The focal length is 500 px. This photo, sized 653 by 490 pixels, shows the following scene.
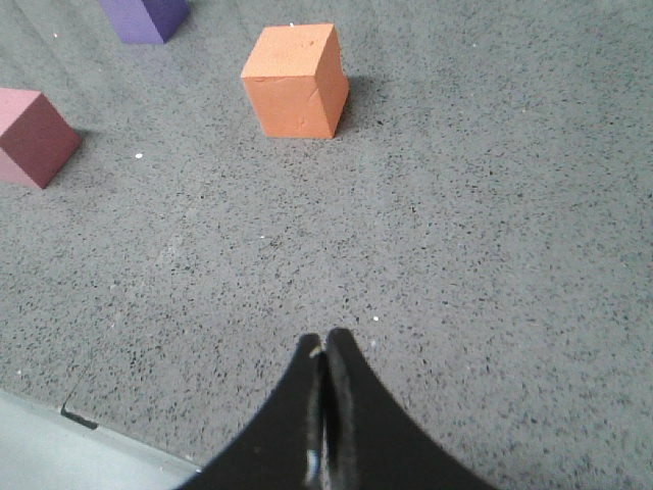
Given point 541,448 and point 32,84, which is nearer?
point 541,448

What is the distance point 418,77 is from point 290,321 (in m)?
0.24

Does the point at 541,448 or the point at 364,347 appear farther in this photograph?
the point at 364,347

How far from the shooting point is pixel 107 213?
16.12 inches

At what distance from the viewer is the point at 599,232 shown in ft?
0.99

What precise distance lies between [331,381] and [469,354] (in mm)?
206

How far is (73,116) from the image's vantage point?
0.50 meters

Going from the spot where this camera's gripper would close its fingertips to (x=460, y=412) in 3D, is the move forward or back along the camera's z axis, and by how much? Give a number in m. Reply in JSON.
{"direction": "forward", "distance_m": 0.145}

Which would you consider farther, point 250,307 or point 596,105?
point 596,105

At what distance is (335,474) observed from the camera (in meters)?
0.09

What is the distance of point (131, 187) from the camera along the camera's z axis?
0.42 m

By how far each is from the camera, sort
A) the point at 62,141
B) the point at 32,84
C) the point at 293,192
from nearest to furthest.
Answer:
the point at 293,192 < the point at 62,141 < the point at 32,84

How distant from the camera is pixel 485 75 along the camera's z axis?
40.5 centimetres

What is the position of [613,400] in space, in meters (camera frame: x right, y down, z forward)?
(0.143, 0.082, 0.249)

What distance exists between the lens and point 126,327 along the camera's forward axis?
34.1 centimetres

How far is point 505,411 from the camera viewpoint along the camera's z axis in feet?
0.84

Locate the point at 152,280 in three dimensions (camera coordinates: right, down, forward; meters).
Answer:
(-0.121, 0.033, 0.359)

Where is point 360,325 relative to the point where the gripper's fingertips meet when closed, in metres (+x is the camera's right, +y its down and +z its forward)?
(0.020, 0.023, 0.186)

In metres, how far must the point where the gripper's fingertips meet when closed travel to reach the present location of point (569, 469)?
0.18

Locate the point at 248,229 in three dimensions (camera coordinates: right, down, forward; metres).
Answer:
(-0.055, -0.003, 0.367)

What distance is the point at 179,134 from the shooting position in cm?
45.0

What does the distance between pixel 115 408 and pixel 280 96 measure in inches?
9.48

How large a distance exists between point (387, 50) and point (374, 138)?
0.11m

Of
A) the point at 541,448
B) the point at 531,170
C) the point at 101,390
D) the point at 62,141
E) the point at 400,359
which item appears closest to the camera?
the point at 541,448

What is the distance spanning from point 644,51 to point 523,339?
258mm

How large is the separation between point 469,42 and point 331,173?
0.577ft

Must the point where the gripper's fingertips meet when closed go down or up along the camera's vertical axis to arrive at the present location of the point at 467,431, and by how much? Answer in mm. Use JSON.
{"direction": "down", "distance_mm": 68}
